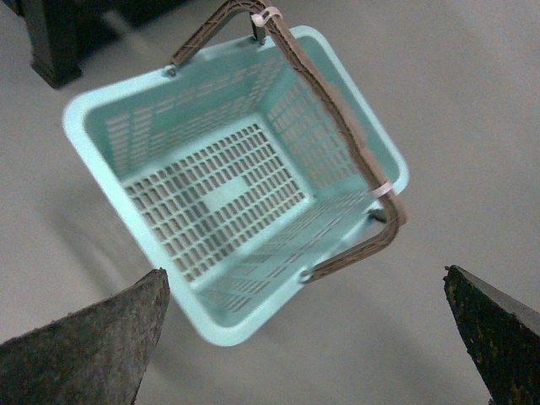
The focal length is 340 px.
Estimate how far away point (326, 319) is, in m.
0.567
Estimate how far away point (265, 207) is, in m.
0.592
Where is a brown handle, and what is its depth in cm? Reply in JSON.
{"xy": [348, 126], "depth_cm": 29.5}
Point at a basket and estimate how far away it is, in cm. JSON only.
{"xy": [224, 159], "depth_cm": 58.1}
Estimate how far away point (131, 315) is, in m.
0.082
